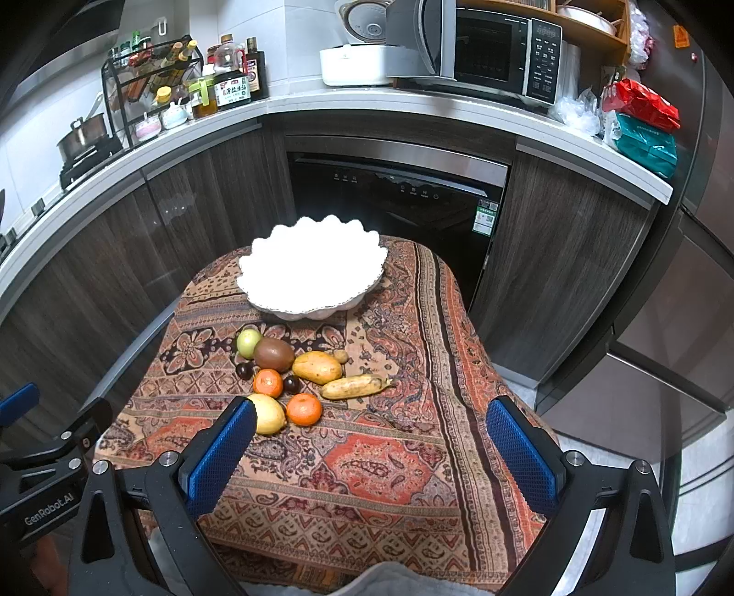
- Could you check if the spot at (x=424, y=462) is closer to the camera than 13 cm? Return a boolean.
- False
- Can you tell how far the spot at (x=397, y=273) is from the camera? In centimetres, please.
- ~57.0 cm.
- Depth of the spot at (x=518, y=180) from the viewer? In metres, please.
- ~0.463 m.
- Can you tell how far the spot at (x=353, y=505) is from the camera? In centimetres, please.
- ~28.4 cm.
